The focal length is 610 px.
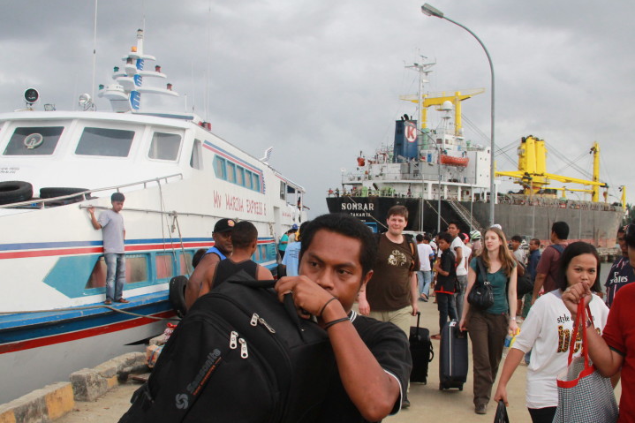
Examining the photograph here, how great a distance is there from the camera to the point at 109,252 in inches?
306

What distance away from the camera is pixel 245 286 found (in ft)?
4.90

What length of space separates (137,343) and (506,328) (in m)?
5.24

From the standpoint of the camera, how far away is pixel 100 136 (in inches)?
385

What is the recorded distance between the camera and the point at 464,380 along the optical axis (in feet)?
21.8

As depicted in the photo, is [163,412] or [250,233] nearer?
[163,412]

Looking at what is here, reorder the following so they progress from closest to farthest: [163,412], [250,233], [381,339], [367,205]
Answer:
[163,412]
[381,339]
[250,233]
[367,205]

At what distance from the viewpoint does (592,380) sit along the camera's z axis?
109 inches

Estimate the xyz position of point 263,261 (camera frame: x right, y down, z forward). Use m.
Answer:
(-1.28, 1.20, 14.34)

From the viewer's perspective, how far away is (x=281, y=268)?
13.6 ft

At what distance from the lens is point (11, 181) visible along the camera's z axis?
8.36 m

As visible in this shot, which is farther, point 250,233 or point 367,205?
point 367,205

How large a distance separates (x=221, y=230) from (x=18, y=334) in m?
2.63

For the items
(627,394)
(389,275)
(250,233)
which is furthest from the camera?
(389,275)

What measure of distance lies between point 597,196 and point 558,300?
66635 mm

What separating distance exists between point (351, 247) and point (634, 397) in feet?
5.66

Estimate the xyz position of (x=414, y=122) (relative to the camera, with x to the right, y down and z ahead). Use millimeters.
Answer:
(7234, -6618, 45907)

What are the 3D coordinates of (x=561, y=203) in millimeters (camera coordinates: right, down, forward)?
(20956, -652, 52719)

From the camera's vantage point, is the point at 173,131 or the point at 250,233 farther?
the point at 173,131

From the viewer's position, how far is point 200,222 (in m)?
10.4

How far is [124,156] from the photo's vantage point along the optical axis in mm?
9706

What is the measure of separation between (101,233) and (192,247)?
2.26 metres

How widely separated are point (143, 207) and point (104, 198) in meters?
0.77
